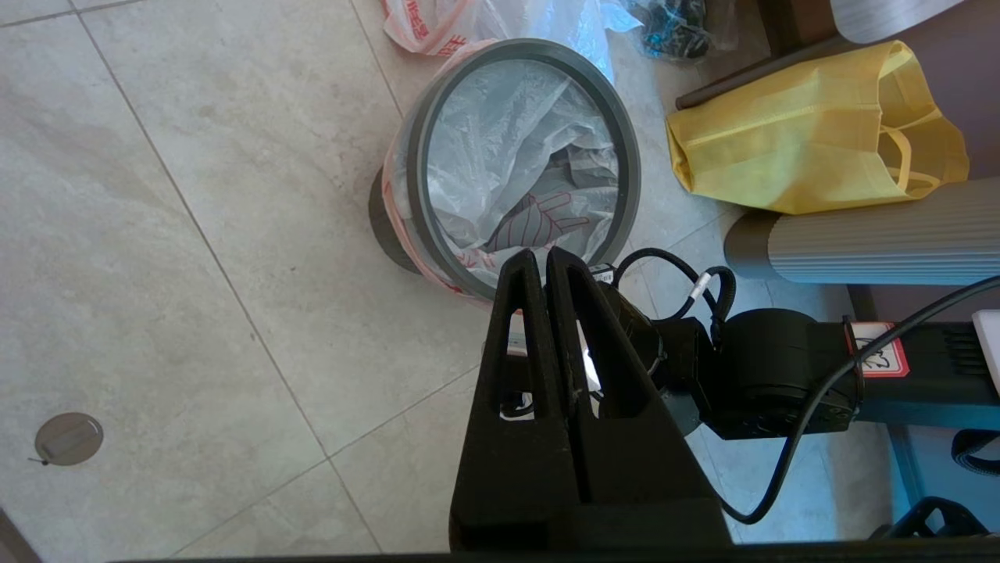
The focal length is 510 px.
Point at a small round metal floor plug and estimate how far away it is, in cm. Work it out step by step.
Pixel: (71, 435)
Edge pixels: (69, 413), (69, 464)
Span in pixels = 464 - 413 = 51 px
Real span ~ 6.0 cm
Depth = focal length * real span / span in pixels = 510 * 6.0 / 51 = 60.0 cm
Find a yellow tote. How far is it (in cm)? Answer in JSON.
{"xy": [831, 138], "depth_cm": 72.7}
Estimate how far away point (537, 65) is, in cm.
49.6
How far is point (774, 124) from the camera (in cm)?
78.2
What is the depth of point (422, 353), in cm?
75.5
